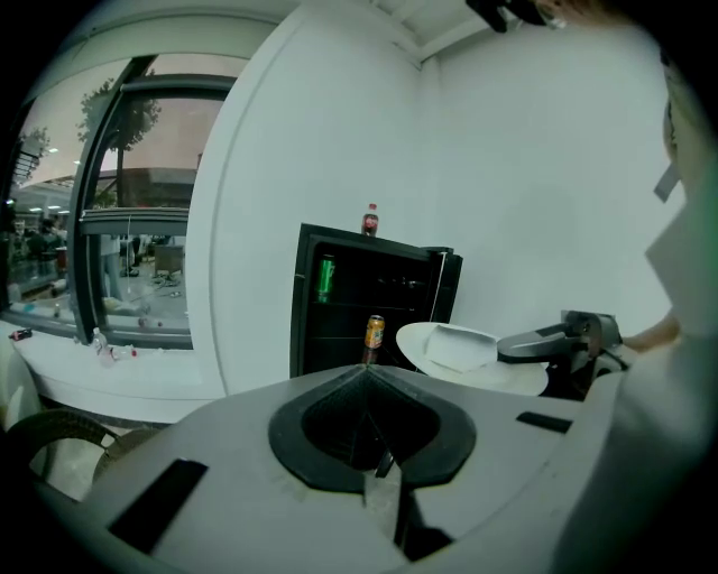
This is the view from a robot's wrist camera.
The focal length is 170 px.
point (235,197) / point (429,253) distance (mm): 656
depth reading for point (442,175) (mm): 750
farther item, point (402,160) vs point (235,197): point (402,160)
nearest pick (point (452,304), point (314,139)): point (452,304)
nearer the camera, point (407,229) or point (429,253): point (429,253)
